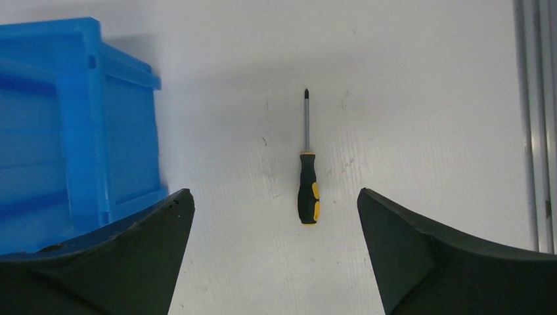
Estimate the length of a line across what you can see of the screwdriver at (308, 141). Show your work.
Physical size ≈ 14.9 cm
Endpoints: (308, 95), (308, 224)
Apparent size = 224 − 95 = 129 px
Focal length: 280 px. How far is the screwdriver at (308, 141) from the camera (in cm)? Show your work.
Depth = focal length × physical size / apparent size = 280 × 14.9 / 129 = 32.3 cm
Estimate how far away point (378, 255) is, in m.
0.12
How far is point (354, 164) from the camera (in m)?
0.34
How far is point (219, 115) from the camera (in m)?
0.34
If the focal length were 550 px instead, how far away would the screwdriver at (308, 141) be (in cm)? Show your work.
Depth = focal length × physical size / apparent size = 550 × 14.9 / 129 = 63.5 cm
